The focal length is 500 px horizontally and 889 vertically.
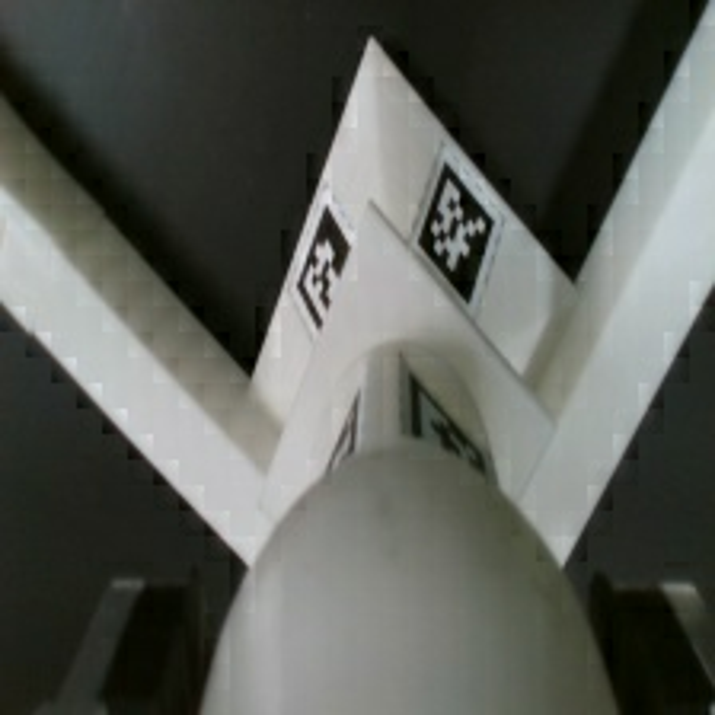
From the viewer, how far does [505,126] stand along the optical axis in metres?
0.174

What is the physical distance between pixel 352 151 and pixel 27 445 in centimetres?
16.1

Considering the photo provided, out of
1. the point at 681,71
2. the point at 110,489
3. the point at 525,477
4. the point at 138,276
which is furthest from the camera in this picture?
the point at 110,489

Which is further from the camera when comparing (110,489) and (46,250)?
(110,489)

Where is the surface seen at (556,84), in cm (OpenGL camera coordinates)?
(6.5, 5.0, -17.0)

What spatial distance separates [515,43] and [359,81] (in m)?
0.053

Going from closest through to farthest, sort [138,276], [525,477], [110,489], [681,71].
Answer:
[525,477], [681,71], [138,276], [110,489]

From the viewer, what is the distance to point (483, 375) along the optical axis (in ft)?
0.408

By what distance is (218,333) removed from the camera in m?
0.199

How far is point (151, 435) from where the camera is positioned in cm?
17.4

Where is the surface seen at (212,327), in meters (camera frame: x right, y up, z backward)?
(-0.059, 0.005, -0.199)

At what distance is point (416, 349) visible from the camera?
0.403ft

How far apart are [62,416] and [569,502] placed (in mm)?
200

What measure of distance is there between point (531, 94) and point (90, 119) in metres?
0.159

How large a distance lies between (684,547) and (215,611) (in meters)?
0.194

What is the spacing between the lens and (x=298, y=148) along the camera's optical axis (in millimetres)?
183

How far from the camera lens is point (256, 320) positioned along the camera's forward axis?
19.6cm

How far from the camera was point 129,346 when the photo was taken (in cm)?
17.0

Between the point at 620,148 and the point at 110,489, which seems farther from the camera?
the point at 110,489

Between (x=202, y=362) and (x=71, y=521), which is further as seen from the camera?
(x=71, y=521)

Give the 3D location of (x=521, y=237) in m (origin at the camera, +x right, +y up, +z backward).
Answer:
(0.053, 0.022, -0.169)

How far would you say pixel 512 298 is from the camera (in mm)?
167

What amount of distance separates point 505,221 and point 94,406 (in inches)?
6.66
